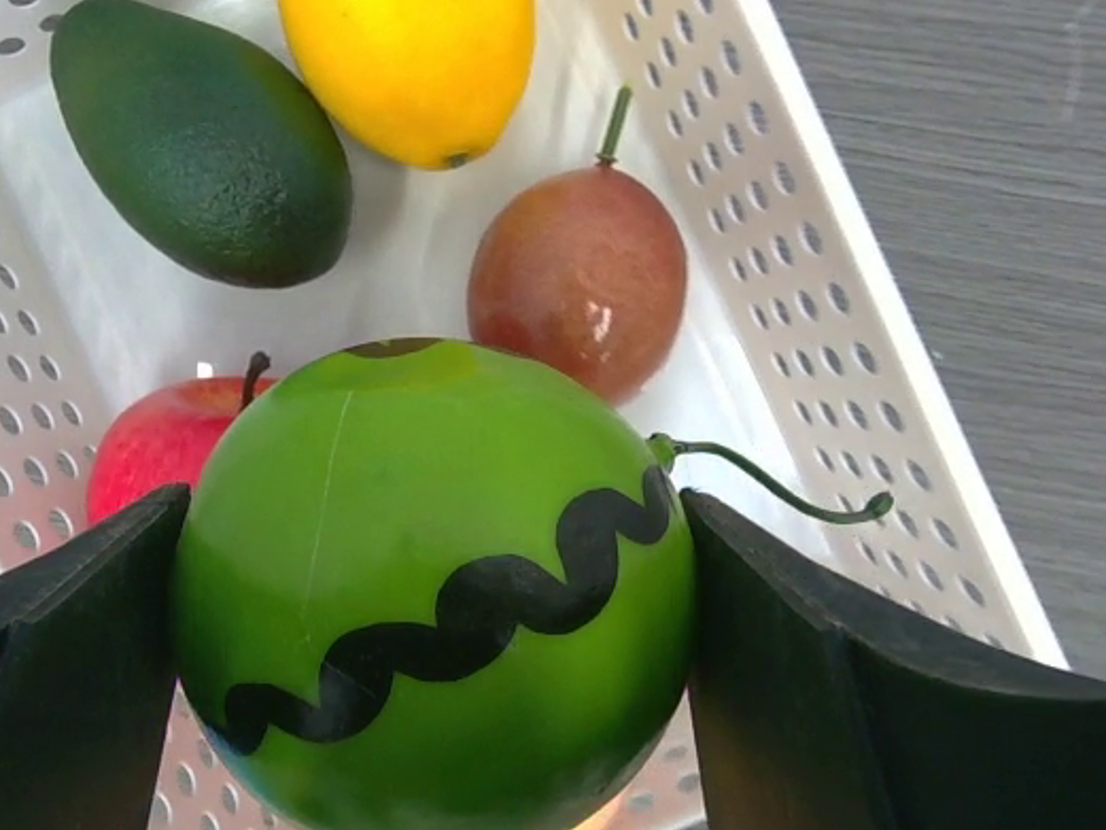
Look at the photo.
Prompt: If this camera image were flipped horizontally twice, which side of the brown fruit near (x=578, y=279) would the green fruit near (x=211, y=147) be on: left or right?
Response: left

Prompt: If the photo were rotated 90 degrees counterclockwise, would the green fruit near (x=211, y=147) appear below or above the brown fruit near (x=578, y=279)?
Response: below

